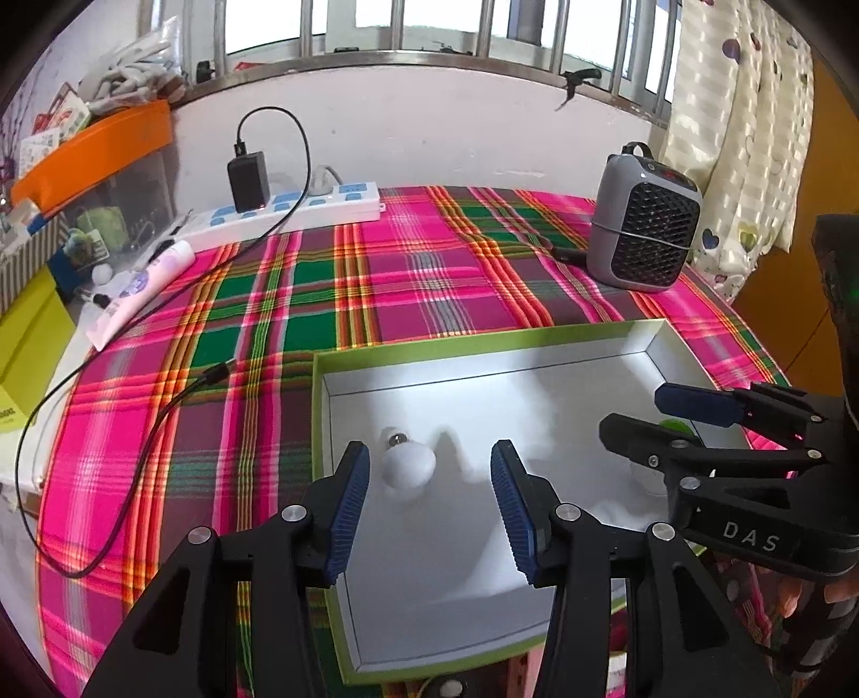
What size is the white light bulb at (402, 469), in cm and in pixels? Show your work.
Actual size ≈ 2.3 cm
Opposite edges: (392, 488), (417, 442)
Apparent size = √((417 − 392)² + (488 − 442)²) = 52 px
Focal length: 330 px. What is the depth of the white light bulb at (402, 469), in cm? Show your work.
Depth = focal length × actual size ÷ apparent size = 330 × 2.3 ÷ 52 = 14.6 cm
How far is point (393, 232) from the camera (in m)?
0.321
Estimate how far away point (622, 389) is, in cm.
19.7
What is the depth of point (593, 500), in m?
0.147
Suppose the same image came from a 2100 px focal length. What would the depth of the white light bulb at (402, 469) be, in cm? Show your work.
Depth = focal length × actual size ÷ apparent size = 2100 × 2.3 ÷ 52 = 92.9 cm
